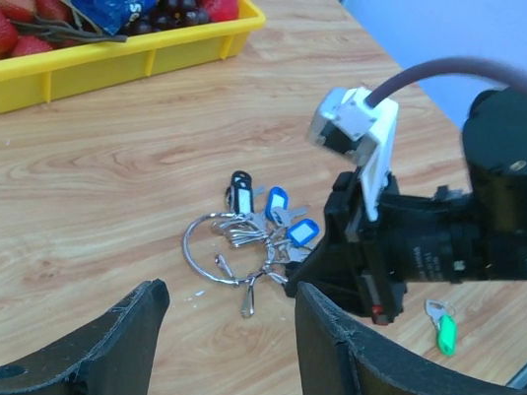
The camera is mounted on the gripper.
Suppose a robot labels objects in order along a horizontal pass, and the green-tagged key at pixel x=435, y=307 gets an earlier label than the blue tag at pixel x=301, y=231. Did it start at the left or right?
right

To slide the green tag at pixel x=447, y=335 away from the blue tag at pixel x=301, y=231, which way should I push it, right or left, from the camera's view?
right

